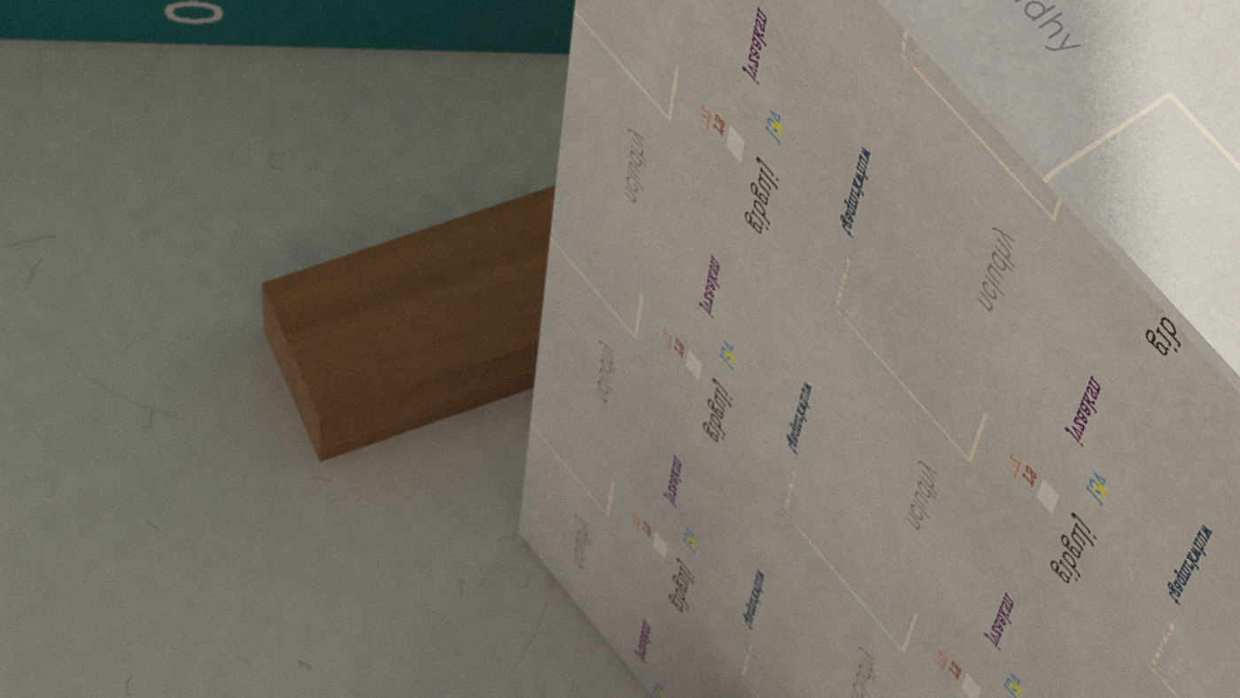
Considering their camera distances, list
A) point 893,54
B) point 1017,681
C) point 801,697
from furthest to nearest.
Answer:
point 801,697 > point 1017,681 > point 893,54

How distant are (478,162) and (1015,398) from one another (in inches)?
8.19

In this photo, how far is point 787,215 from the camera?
40.5 centimetres

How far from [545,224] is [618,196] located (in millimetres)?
114

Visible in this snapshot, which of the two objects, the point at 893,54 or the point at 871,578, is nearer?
the point at 893,54

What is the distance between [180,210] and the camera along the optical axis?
57.0 centimetres

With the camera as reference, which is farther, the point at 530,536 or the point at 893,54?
the point at 530,536

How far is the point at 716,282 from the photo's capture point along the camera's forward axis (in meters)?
0.432

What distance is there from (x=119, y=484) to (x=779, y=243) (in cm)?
16.8

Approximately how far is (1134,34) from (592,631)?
0.670ft

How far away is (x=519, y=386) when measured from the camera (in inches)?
21.95

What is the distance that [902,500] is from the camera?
422 millimetres

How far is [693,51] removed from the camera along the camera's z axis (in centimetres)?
40.2

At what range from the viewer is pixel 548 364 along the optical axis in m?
0.496

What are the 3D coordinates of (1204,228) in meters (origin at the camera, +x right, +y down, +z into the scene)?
(0.055, -0.011, 0.349)

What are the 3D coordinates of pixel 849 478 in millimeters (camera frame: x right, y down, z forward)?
(27, 15, 431)

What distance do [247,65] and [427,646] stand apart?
4.02 inches

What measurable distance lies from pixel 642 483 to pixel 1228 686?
12.9 centimetres

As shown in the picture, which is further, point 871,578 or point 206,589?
point 206,589

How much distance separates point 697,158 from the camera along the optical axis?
1.368 feet

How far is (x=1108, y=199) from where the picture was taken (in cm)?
35.0

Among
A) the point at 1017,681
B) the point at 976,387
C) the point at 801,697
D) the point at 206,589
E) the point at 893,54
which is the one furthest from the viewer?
the point at 206,589

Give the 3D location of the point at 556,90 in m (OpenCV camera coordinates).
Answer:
(-0.010, -0.041, 0.585)
